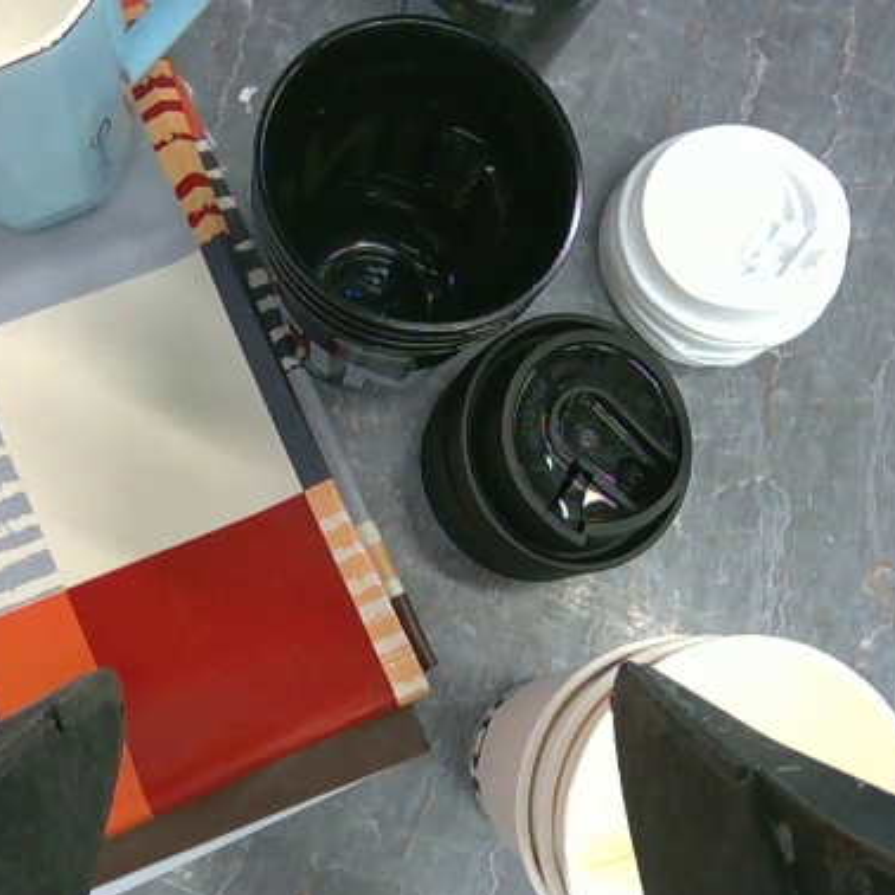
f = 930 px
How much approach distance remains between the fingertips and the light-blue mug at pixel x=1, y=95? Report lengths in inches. 6.7 in
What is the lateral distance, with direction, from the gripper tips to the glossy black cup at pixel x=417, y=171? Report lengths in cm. 1.6 cm to the right
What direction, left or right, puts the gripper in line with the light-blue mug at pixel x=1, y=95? Left
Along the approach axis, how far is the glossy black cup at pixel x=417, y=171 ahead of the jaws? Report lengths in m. 0.211 m
